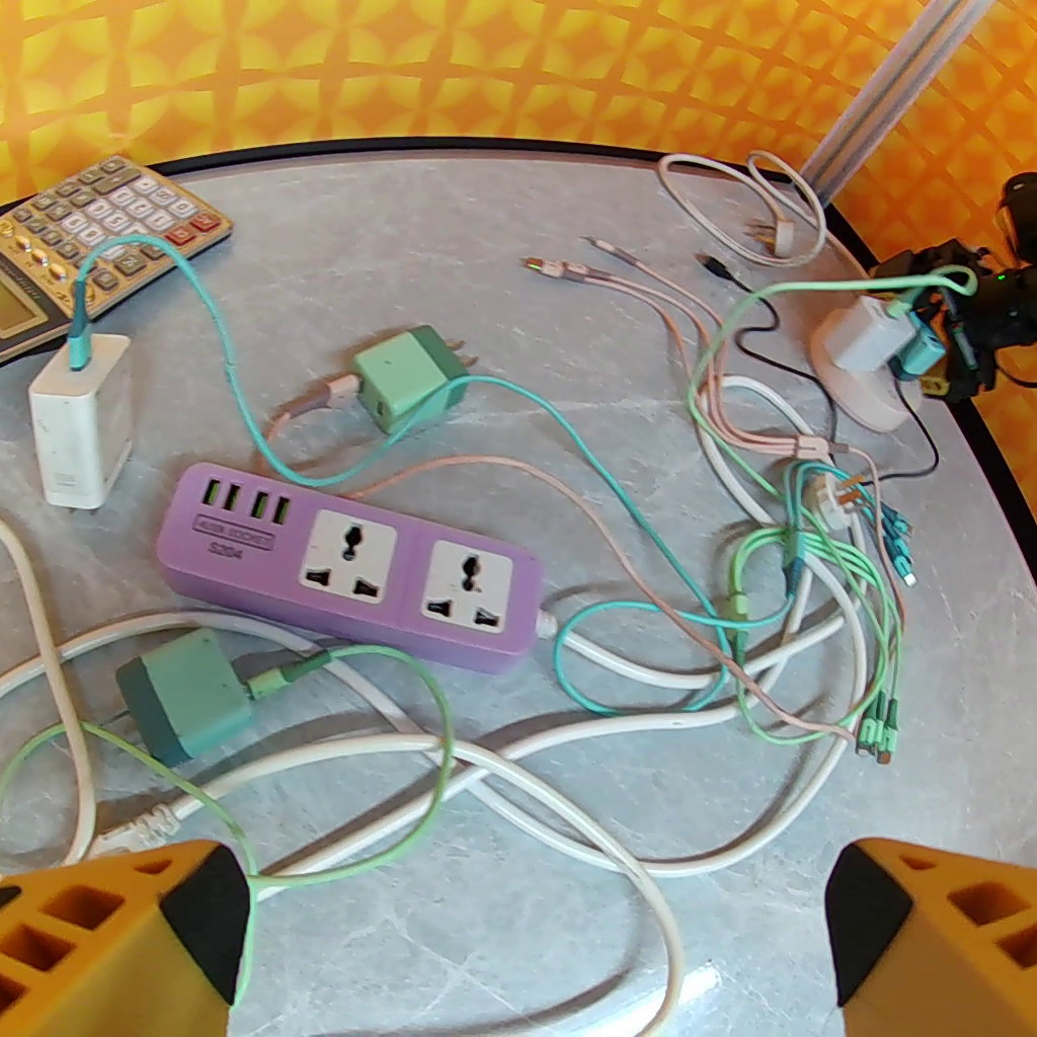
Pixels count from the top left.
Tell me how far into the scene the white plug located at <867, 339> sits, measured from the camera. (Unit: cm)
Roughly 42.4 cm.

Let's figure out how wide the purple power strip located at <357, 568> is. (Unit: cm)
Roughly 5.5 cm.

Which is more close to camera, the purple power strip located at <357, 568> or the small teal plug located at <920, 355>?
The purple power strip.

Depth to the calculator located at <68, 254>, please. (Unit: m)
Roughly 0.282 m.

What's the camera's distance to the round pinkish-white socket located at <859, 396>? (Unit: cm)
Roughly 44.8 cm.

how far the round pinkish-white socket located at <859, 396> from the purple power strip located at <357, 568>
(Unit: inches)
Roughly 15.0 in.

